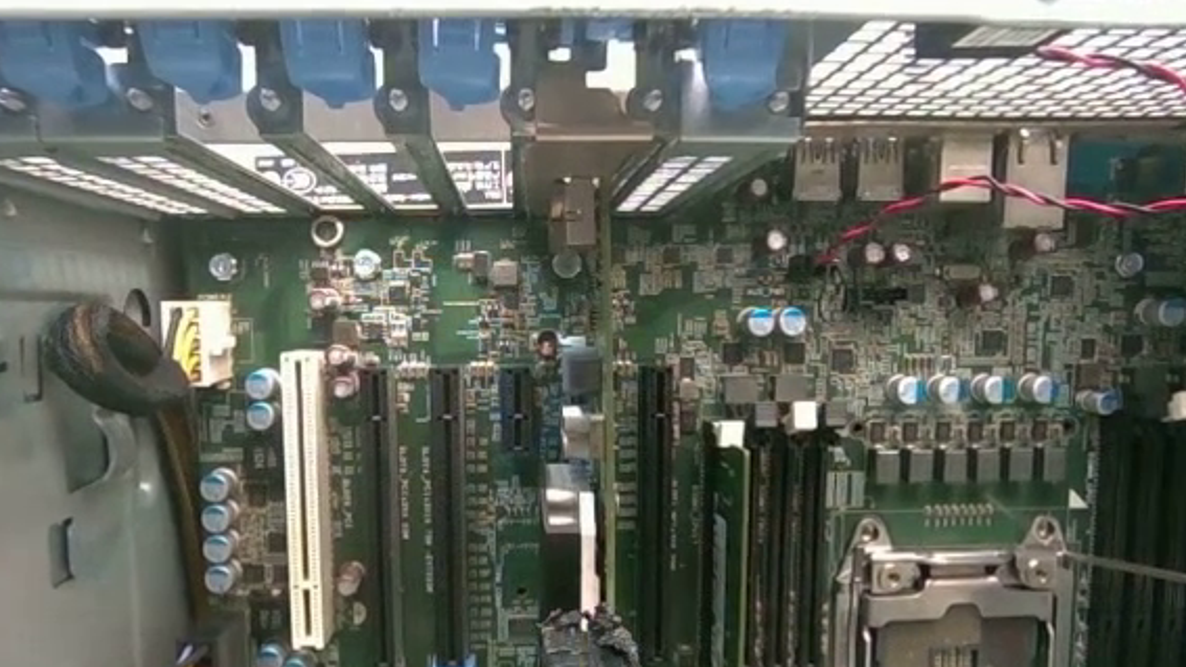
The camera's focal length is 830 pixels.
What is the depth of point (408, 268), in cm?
24.1
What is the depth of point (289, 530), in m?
0.234
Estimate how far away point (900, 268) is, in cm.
24.4
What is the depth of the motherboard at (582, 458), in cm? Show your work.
True span ≈ 27.4 cm
Endpoints: (202, 427), (1094, 501)
Apparent span = √((1094 − 202)² + (501 − 427)²) = 895 px
Distance = focal length × true span ÷ apparent span = 830 × 27.4 ÷ 895 = 25.4 cm
